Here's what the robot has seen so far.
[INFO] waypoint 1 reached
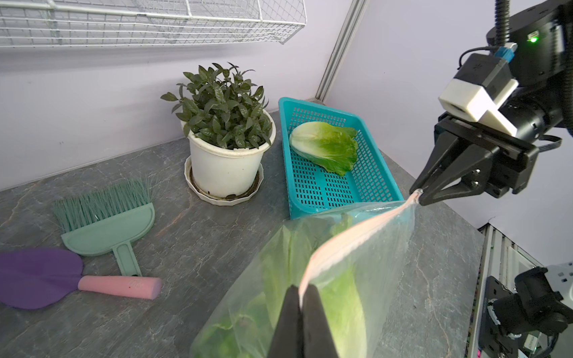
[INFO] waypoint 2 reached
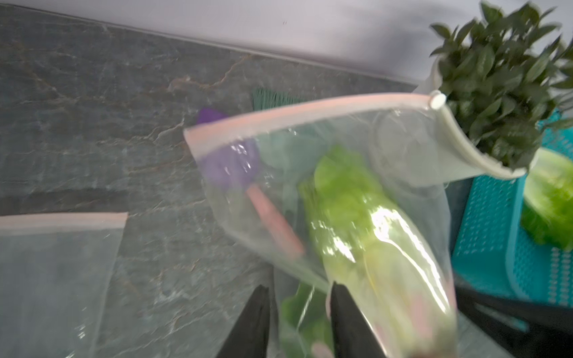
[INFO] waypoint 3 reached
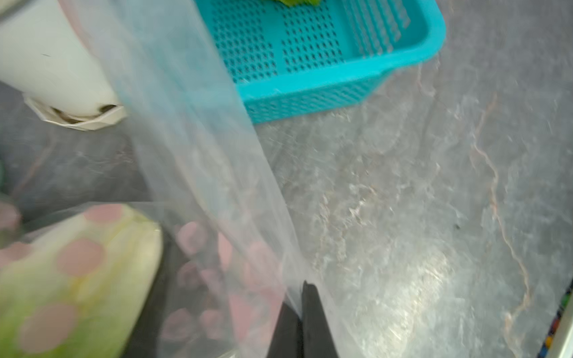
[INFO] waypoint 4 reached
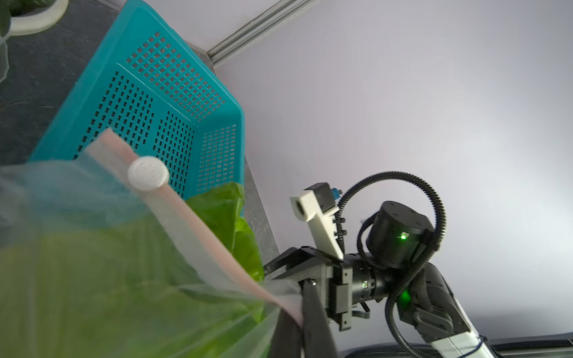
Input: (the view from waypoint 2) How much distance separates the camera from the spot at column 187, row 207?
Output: 10.9 inches
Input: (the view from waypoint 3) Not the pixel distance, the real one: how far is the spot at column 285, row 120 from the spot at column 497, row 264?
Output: 10.4 inches
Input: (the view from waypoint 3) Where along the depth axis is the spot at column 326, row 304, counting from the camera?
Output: 8.8 inches
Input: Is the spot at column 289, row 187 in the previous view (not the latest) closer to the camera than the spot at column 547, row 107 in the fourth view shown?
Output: Yes
